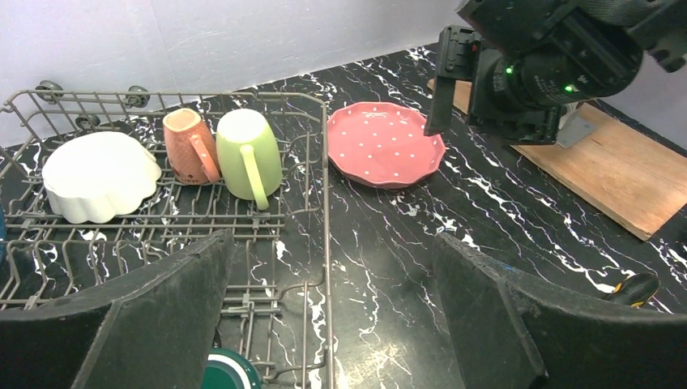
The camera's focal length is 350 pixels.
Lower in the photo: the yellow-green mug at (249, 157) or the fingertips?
the fingertips
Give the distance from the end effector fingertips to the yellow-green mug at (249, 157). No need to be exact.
29 cm
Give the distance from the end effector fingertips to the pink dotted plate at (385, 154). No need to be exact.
42 cm
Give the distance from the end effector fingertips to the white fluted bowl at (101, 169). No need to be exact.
42 cm
